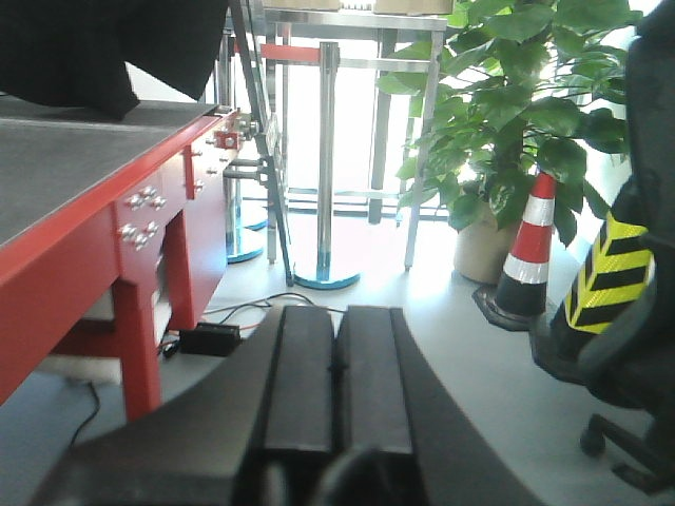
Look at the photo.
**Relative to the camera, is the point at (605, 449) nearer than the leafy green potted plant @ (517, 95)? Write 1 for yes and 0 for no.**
1

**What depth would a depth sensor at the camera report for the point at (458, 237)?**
2.05 metres.

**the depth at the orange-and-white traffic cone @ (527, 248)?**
1.70 metres.

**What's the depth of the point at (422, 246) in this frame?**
2.35 metres.

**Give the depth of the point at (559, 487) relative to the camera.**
1.13 metres.

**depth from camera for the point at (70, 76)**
0.94 metres.

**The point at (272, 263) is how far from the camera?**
2.12 metres.

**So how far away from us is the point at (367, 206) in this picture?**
2.77 metres.

